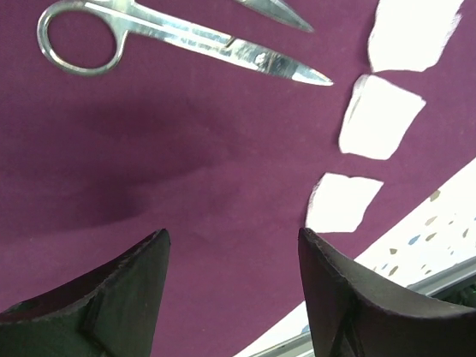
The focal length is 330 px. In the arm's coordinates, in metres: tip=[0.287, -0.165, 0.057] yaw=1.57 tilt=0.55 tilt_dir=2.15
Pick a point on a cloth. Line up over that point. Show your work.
Cloth: pixel (193, 145)
Where the gripper would land: (201, 185)
Error right in the image ≈ -0.002 m
Error up in the image ≈ 0.025 m
Image right, in the arm's axes = (cos(yaw), sin(yaw)) = (cos(1.57), sin(1.57)) = (0.001, 1.000)
Image up, in the arm's axes = (-sin(yaw), cos(yaw)) = (-1.000, 0.001)
Move = error right · image right + error up · image up = -0.002 · (0.001, 1.000) + 0.025 · (-1.000, 0.001) = (-0.025, -0.002) m
New position = tip + move = (0.287, -0.165) + (-0.025, -0.002) = (0.262, -0.167) m
Distance to move = √((-0.025)² + (-0.002)²) = 0.025 m
Lined up to begin with (within 0.02 m)? 0.025 ≥ 0.02, so no
